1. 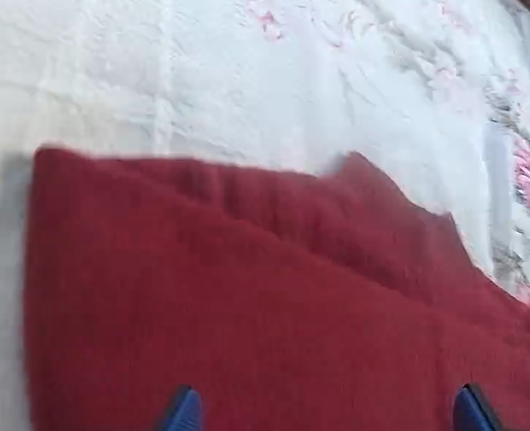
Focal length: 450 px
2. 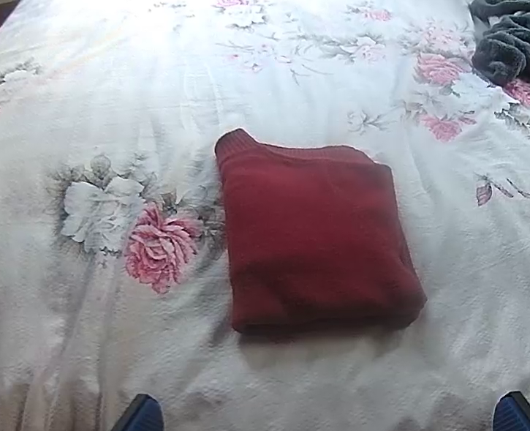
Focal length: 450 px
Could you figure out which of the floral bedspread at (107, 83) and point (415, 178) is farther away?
the floral bedspread at (107, 83)
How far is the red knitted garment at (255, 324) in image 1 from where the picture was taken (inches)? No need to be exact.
7 inches
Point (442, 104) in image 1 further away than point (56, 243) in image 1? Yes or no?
yes
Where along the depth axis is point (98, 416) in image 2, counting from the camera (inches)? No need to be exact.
17 inches
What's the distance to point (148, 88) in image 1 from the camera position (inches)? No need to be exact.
9 inches
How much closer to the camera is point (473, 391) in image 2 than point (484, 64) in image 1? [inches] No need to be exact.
6 inches
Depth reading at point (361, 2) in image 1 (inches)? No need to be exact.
17 inches
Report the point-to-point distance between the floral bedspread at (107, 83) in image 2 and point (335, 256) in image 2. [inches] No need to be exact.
22 inches
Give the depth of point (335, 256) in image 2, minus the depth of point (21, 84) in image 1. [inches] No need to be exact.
14 inches
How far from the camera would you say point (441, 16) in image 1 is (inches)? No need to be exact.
22 inches
